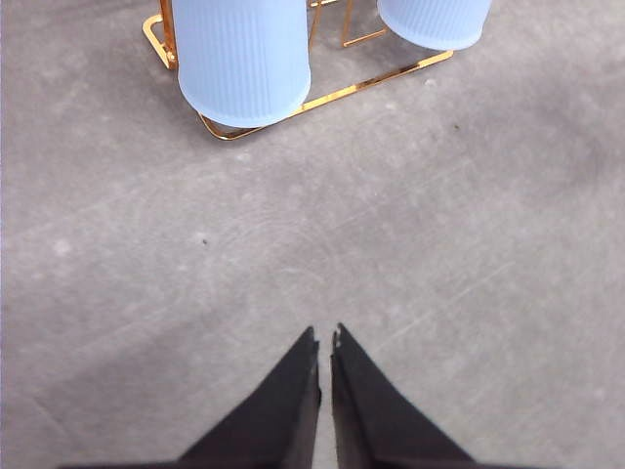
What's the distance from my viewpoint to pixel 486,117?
Roughly 36.8 centimetres.
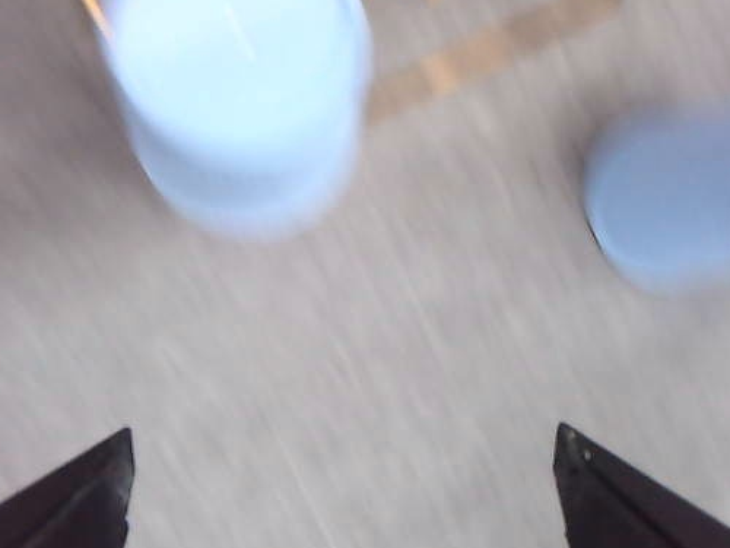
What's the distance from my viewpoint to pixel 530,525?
Roughly 32.6 centimetres.
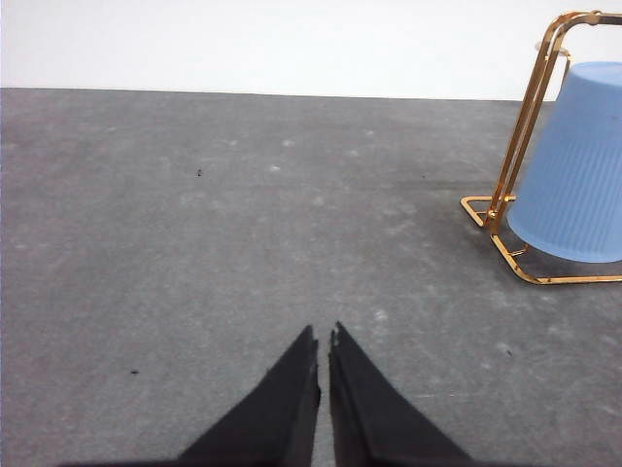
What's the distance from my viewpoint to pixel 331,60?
Roughly 67.4 centimetres.
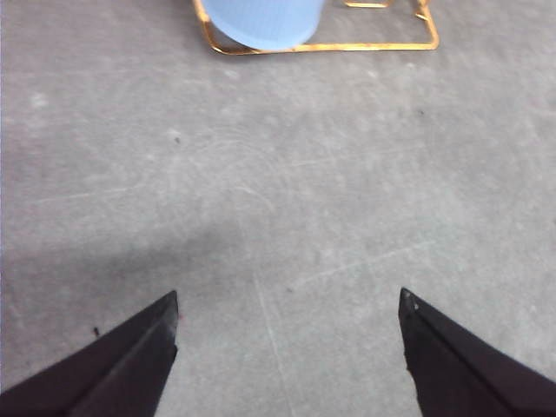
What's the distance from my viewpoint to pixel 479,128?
Roughly 37.7 centimetres.
